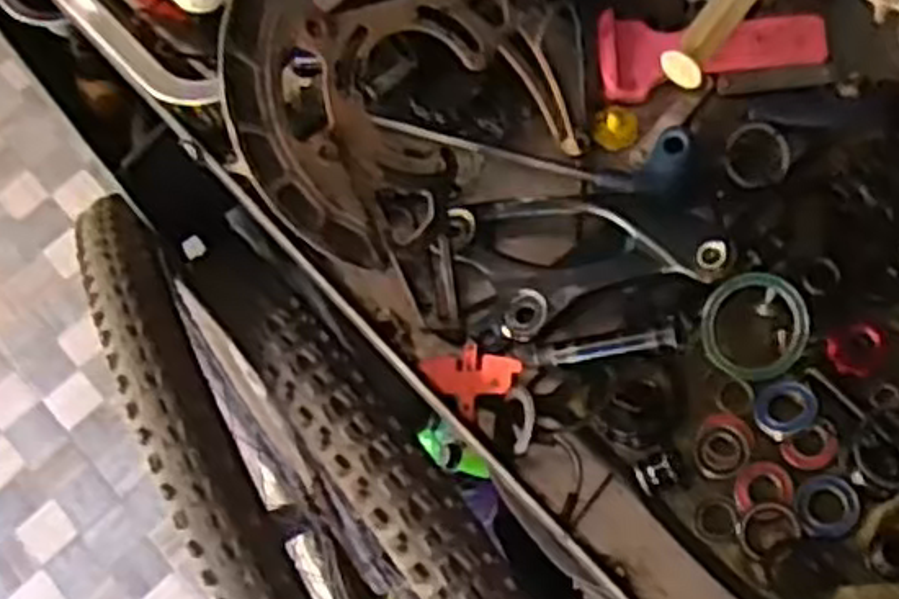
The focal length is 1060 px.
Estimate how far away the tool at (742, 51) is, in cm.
56.3
